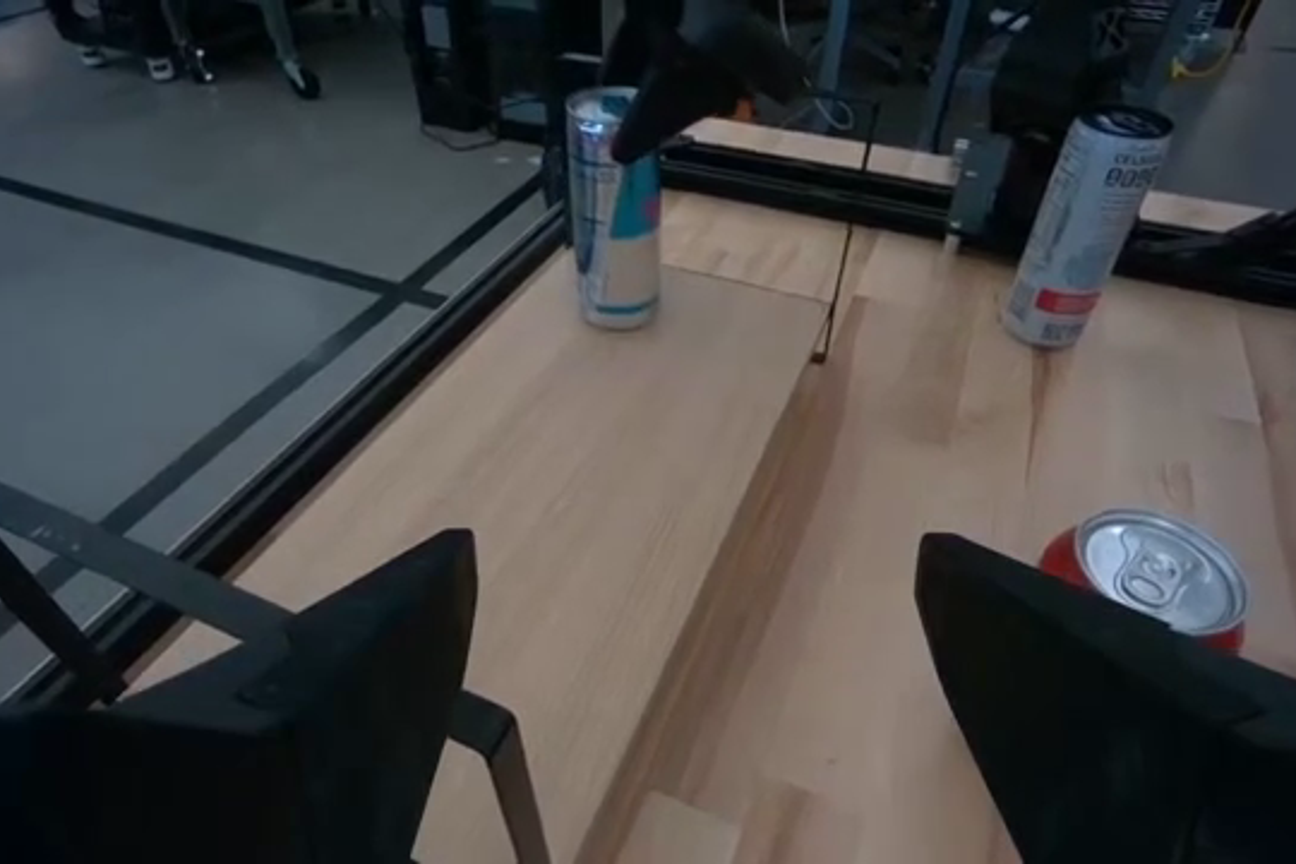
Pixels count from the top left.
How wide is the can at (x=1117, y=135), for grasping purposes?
5.5 cm
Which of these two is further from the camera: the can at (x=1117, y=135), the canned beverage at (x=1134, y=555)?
the can
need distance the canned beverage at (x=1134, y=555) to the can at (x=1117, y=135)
31.9 cm
